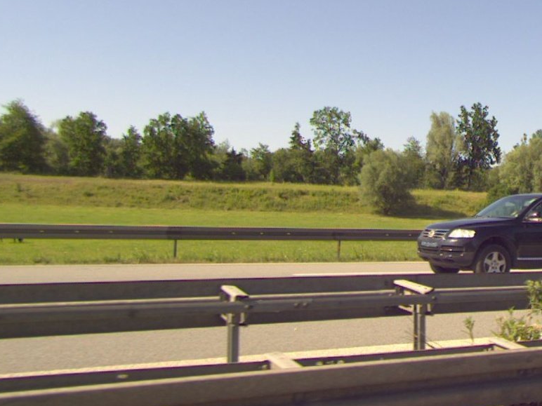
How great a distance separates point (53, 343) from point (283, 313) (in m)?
2.42

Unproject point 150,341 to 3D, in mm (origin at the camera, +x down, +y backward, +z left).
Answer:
(1180, -6513, 1020)

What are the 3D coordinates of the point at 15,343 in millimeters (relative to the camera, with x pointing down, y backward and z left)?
(1147, -6444, 2073)

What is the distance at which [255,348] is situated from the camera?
19.7ft

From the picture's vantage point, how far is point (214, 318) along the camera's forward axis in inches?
177

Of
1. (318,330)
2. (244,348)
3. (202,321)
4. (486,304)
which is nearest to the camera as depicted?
(202,321)

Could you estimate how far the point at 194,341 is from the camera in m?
6.43

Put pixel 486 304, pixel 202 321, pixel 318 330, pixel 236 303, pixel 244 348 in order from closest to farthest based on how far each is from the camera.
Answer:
pixel 236 303 < pixel 202 321 < pixel 486 304 < pixel 244 348 < pixel 318 330

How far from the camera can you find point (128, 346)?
20.9 ft

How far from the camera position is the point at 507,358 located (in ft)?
11.7

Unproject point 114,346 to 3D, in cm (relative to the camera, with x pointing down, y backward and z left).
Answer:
(117, -631, 127)

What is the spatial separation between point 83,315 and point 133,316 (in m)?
0.42

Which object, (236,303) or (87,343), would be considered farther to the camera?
(87,343)

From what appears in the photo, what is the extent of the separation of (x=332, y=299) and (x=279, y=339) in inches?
75.6

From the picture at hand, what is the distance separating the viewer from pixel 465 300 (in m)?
5.44

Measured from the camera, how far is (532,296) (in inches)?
196

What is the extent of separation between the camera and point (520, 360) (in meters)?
3.55

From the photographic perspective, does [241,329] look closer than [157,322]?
No

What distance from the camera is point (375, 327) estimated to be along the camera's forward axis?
693cm

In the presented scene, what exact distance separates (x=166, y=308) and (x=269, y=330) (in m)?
2.71

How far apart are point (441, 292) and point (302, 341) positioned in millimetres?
1789

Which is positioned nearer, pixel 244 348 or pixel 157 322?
pixel 157 322

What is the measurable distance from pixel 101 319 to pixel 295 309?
48.9 inches
